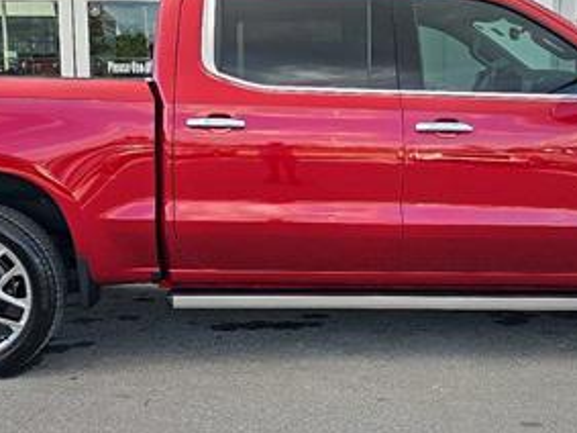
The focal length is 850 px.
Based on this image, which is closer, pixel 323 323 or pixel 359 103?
pixel 359 103

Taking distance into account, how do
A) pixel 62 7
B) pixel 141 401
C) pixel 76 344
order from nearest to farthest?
pixel 141 401 < pixel 76 344 < pixel 62 7

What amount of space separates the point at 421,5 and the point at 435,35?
18 centimetres

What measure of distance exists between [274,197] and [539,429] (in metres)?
1.67

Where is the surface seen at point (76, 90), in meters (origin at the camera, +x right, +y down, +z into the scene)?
(-1.07, -0.64, 4.33)

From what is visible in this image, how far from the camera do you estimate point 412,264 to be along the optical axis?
14.5ft

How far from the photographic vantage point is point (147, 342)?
4964 millimetres

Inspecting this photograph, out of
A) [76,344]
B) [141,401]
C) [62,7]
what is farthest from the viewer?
[62,7]

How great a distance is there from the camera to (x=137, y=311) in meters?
5.60

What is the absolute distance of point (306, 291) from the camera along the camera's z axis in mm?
4528

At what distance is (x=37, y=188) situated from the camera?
4427 mm

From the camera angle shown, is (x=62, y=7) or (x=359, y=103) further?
(x=62, y=7)

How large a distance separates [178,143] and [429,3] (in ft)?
5.05

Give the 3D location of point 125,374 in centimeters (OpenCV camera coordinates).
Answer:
(-84, 82, 443)

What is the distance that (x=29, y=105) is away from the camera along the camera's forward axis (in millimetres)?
4277

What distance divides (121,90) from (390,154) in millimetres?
1407

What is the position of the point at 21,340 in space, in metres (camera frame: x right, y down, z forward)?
(-1.36, 0.63, 4.37)

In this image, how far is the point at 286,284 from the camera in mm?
4530

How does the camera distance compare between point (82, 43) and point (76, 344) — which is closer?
point (76, 344)

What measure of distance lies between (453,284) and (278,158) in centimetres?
117

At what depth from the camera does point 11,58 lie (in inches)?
368

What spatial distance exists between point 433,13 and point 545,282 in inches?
61.3

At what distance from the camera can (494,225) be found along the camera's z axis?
14.2 feet
